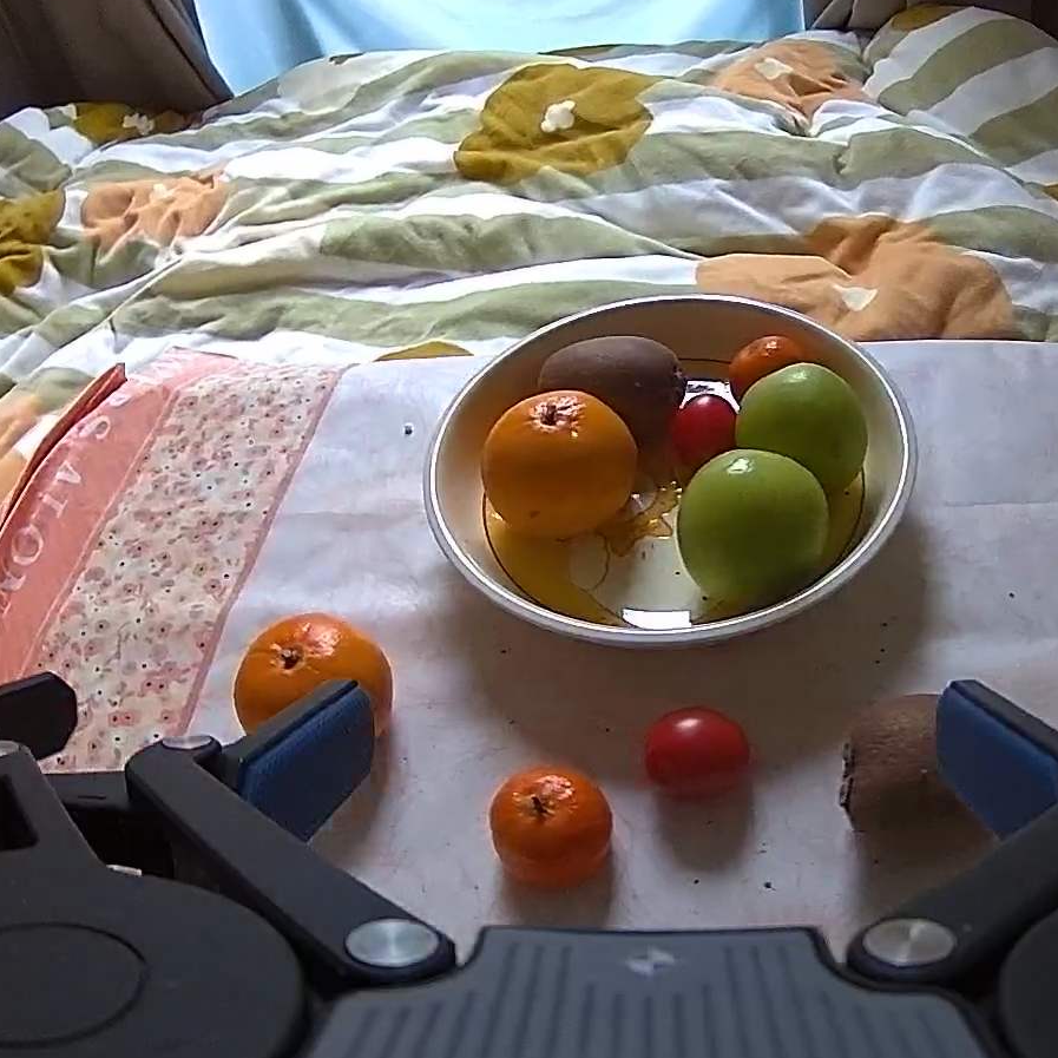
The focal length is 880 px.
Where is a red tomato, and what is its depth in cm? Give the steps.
Pixel: (696, 750)
Edges: (643, 762), (749, 747)
Size in the image = sqrt((749 - 643)^2 + (762 - 747)^2) = 107 px
Real size: about 3.4 cm
Depth = focal length * real size / size in the image = 880 * 3.4 / 107 = 28.0 cm
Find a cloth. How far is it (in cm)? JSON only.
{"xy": [1047, 521], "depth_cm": 34.5}
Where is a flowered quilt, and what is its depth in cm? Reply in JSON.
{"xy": [517, 169], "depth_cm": 96.5}
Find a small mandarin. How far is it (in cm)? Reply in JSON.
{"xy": [550, 823], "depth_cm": 25.0}
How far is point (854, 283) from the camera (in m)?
0.790
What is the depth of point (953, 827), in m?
0.239
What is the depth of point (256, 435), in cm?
43.9
